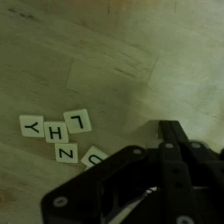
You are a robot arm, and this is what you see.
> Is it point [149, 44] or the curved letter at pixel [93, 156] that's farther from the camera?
curved letter at pixel [93, 156]
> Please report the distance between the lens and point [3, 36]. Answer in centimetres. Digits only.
16.8
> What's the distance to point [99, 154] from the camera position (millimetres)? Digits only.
191
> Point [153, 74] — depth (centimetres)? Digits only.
16.3
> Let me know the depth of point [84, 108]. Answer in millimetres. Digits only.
179
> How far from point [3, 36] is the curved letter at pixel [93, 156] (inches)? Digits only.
4.4
